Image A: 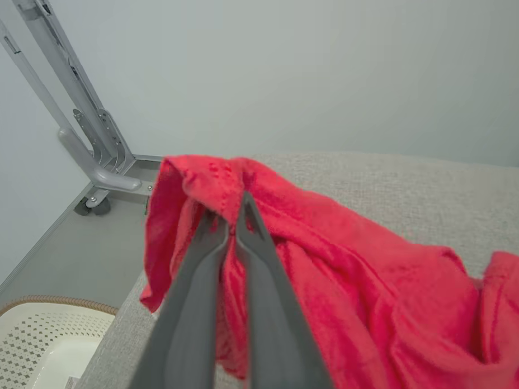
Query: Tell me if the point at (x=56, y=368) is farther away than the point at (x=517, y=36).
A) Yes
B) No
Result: A
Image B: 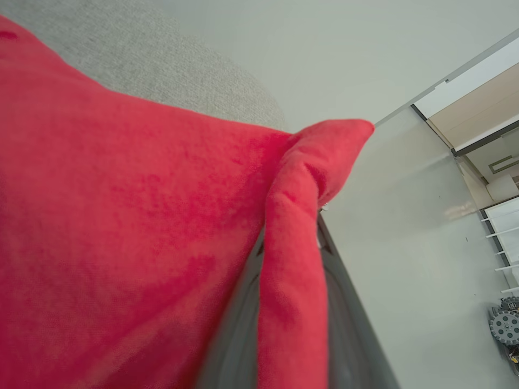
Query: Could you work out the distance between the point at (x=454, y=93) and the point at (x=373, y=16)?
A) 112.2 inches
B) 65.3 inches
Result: A
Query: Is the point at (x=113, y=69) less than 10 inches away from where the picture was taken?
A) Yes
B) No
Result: A
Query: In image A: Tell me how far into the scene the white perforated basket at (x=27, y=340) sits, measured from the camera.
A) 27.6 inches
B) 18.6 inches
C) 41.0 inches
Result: B
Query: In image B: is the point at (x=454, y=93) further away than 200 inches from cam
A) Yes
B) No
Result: B
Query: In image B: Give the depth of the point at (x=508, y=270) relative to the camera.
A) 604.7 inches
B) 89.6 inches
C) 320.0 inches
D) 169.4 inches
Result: B
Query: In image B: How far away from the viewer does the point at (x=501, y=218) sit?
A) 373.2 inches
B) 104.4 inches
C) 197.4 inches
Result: B
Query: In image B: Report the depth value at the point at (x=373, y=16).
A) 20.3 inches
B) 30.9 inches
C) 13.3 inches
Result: A
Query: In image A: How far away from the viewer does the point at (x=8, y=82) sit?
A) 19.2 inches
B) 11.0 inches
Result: A
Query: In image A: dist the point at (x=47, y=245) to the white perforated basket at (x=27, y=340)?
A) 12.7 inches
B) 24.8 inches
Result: A
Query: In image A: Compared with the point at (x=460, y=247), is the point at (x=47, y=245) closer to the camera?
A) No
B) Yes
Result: A
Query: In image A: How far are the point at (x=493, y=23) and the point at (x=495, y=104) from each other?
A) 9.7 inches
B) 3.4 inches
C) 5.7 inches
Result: C
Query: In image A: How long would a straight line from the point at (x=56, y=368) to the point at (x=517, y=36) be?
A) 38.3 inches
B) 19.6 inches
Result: A
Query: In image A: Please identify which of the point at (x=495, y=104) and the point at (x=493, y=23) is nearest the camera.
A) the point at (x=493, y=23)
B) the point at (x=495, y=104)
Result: A
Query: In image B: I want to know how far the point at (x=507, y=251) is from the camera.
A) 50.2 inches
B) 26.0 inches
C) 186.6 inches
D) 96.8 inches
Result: D
